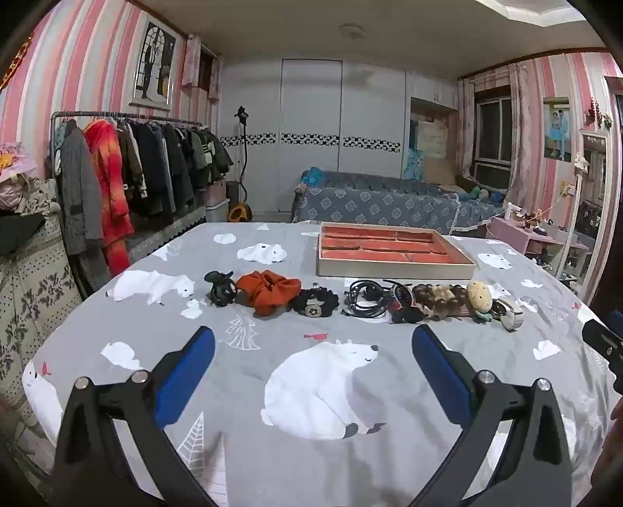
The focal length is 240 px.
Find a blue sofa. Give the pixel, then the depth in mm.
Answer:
(382, 203), 1680 mm

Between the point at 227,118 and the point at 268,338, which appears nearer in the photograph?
the point at 268,338

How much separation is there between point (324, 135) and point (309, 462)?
3.721 meters

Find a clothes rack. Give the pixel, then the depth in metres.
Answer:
(132, 168), 1.063 metres

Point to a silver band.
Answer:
[511, 312]

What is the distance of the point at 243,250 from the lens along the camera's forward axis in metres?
0.522

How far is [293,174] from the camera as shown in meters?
3.527

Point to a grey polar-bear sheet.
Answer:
(312, 449)

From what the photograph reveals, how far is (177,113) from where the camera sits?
2.139m

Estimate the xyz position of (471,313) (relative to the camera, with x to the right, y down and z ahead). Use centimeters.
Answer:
(25.5, 9.2, 31.4)

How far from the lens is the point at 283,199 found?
3.675m

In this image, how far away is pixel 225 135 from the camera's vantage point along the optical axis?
3258 millimetres

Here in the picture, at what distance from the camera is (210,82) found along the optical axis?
8.719 ft

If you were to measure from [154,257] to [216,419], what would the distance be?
0.411 metres

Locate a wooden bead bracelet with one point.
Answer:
(440, 298)

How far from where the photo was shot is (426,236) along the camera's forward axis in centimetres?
63.2

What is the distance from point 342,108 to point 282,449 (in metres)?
3.810

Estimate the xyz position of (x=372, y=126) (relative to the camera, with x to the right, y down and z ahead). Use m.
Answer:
(0.926, -1.961, 3.194)

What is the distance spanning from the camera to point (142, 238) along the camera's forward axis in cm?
150.4

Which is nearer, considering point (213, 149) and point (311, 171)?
point (213, 149)

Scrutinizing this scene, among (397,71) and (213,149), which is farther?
(397,71)

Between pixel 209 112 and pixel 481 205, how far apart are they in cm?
374.9

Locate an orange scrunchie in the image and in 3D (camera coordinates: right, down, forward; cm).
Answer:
[269,291], at (-5.8, 4.8, 31.9)
